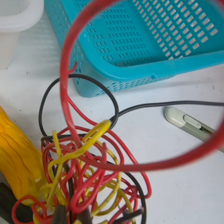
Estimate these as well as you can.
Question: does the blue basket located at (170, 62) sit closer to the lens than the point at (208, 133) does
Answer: Yes

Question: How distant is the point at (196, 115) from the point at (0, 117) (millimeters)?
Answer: Close to 331 millimeters.

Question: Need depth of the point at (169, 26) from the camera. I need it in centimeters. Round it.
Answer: I'd say 35 centimeters.

